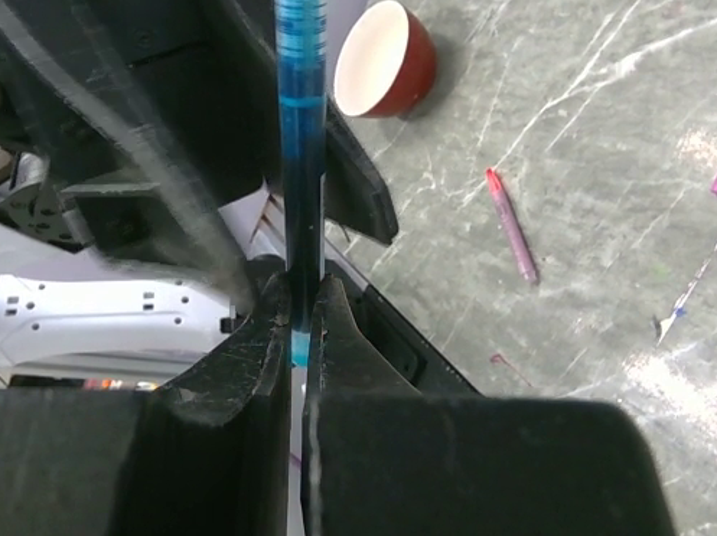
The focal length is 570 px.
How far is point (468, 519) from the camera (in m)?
0.030
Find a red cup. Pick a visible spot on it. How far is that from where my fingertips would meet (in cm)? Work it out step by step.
Where the fingertips would meet: pixel (306, 292), depth ≈ 14.9 cm
Red cup: pixel (391, 84), depth ≈ 51.8 cm
Forward = object depth - fingertip depth = 51.8 - 14.9 = 36.9 cm
Right of the fingertips ≈ 6.5 cm
Down from the fingertips ≈ -14.4 cm
Total distance = √(forward² + right² + down²) = √(36.9² + 6.5² + (-14.4)²) = 40.1 cm
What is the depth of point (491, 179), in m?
0.467
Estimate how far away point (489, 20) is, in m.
0.517
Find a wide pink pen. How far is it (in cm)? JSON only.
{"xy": [504, 203], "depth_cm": 45.2}
